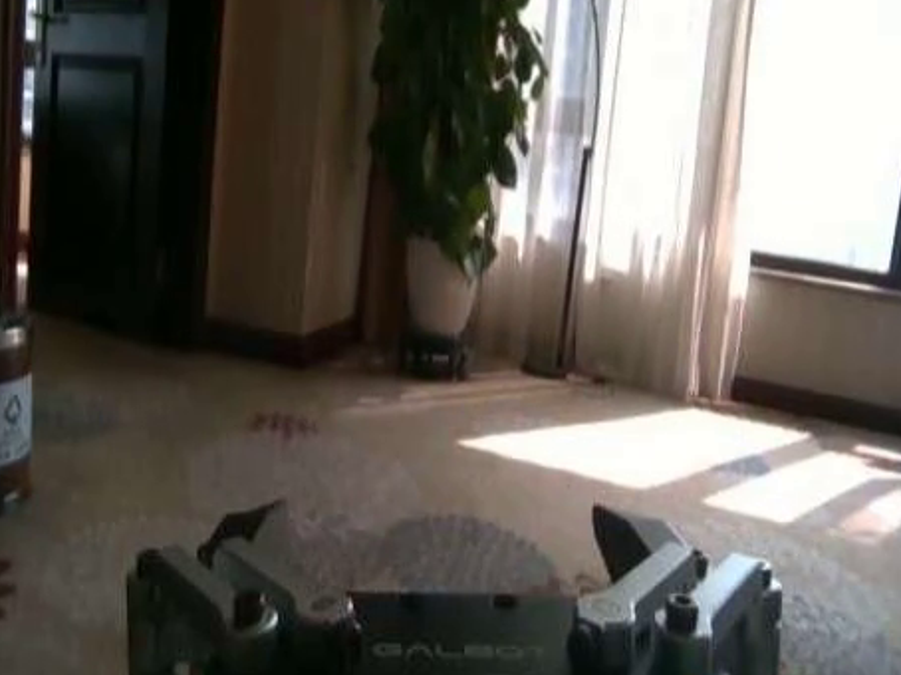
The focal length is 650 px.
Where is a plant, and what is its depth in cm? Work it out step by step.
Location: (461, 70)
Edge pixels: (376, 53), (539, 47)
Span in pixels = √((539 − 376)² + (53 − 47)²) = 163 px
Physical span ≈ 64.5 cm
Depth = focal length × physical span / span in pixels = 650 × 64.5 / 163 = 257.2 cm
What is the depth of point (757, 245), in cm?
303.3
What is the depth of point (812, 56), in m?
2.916
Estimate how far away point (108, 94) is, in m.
2.528
